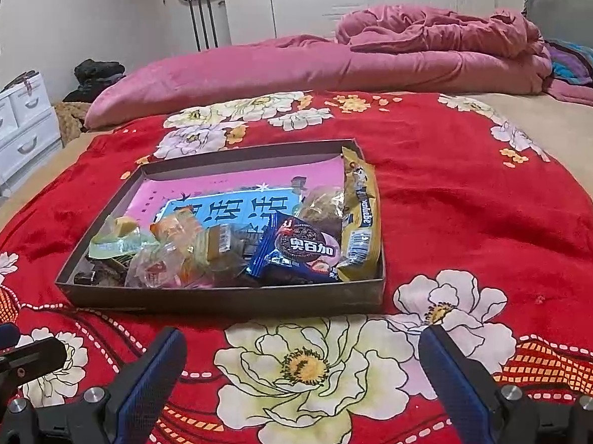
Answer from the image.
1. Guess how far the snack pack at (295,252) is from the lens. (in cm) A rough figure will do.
Estimated at 22 cm.
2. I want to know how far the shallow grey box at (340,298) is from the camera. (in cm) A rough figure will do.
Depth: 21 cm.
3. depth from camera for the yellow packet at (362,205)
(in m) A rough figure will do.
Its depth is about 0.23 m.
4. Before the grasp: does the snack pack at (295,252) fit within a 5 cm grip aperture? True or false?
false
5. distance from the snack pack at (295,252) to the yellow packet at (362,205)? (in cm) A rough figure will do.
About 6 cm.
